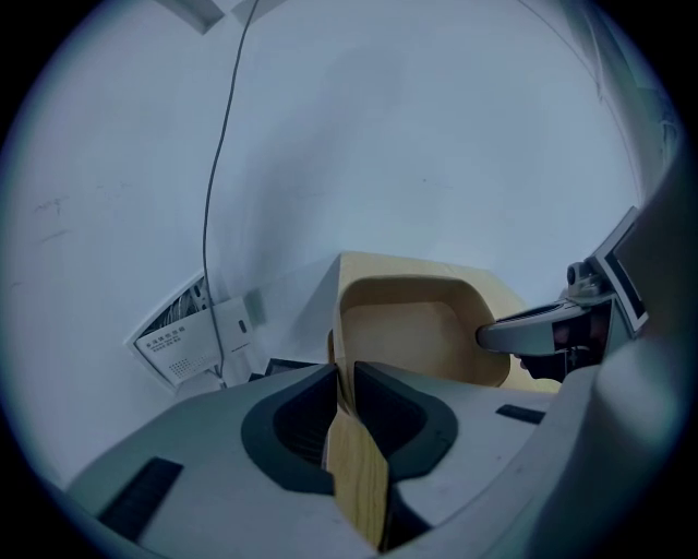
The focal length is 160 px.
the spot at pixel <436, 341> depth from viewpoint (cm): 15.7
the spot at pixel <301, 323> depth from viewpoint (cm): 65.3
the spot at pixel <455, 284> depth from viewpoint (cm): 16.2
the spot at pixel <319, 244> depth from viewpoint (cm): 49.2
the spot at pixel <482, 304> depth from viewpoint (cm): 15.1
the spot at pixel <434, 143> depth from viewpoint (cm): 34.8
